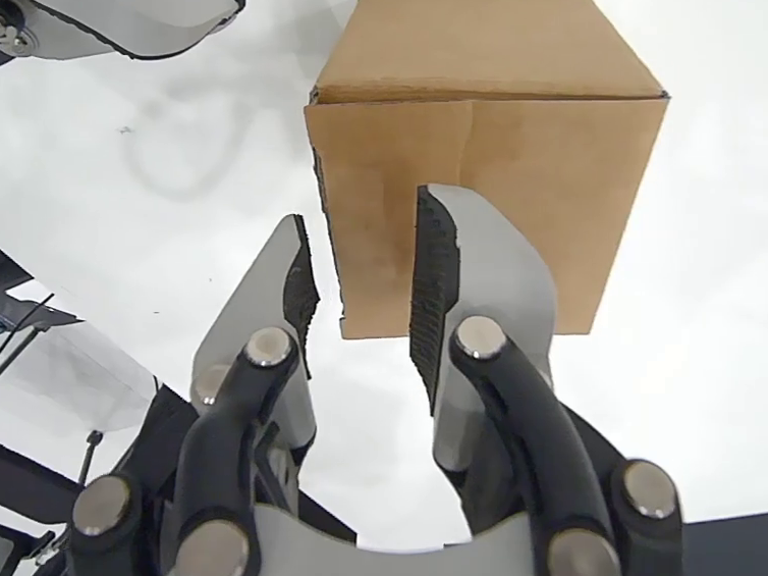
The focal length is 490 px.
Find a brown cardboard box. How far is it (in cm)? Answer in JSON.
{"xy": [522, 99], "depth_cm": 10.1}
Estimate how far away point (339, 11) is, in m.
0.178
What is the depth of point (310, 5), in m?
0.177
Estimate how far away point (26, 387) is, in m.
1.676
